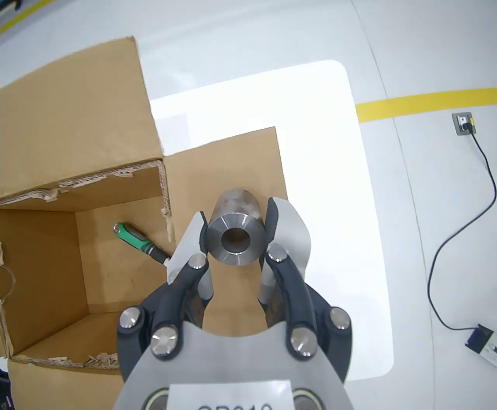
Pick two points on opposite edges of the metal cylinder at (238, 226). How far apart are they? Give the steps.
True span ≈ 3.3 cm
Edges: (206, 230), (263, 224)
Span in the image = √((263 − 206)² + (230 − 224)²) = 57 px
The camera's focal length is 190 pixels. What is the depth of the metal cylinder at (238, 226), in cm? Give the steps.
Distance = focal length × true span / span in the image = 190 × 3.3 / 57 = 11.0 cm
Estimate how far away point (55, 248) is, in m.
0.34
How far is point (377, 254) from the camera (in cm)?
32.1
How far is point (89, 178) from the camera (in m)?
0.21
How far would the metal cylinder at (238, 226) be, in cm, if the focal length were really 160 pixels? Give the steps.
Distance = focal length × true span / span in the image = 160 × 3.3 / 57 = 9.3 cm
